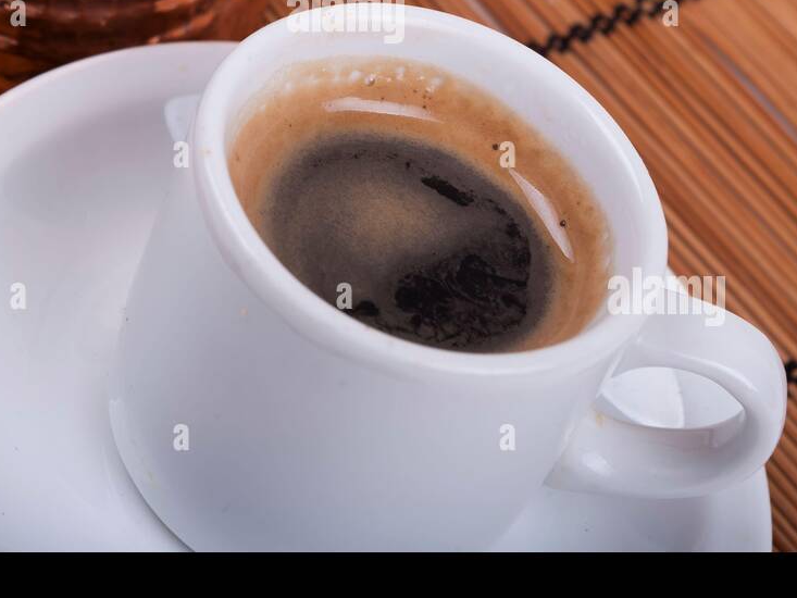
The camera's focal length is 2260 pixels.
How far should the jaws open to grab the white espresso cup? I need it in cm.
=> ~6.5cm
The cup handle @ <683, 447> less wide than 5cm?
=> Yes
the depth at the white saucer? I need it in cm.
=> ~30.0cm
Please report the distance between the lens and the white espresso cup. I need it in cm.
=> ~25.9cm
